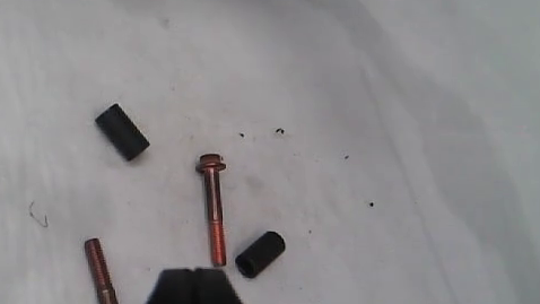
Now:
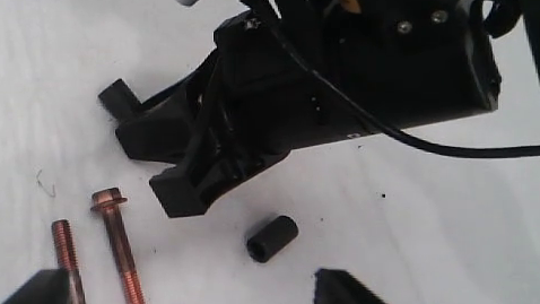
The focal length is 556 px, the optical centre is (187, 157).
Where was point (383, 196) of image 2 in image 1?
[371, 205]
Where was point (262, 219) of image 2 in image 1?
[250, 236]
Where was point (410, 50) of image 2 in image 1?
moved
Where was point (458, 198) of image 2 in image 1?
[448, 202]
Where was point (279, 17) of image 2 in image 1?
moved
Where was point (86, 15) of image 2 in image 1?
[73, 48]
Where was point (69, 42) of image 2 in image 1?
[57, 76]
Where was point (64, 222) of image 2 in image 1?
moved
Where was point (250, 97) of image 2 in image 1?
moved
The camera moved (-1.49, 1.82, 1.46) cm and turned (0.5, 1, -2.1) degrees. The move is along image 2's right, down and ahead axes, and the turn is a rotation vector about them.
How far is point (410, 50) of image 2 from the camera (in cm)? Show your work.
Match in image 1: it moved, so can't triangulate
Estimated depth ≈ 19.7 cm
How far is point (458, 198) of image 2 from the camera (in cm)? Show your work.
Match in image 1: (448, 202)
Lens distortion: small
Corrected for the turn = (448, 202) rotated by (-0.5, -1, 2.1) degrees = (435, 216)
Parallax in x = 435 - 458 = -23 px
Pixels from centre = 435 - 187 = 248 px
Depth = (focal length · move right - pixels from centre · move ahead) / parallax = (556 · (-1.49) - 248 · 1.46) / (-23) = (-828.44 - 362.08) / (-23) = -1190.52 / (-23) = 51.8 cm
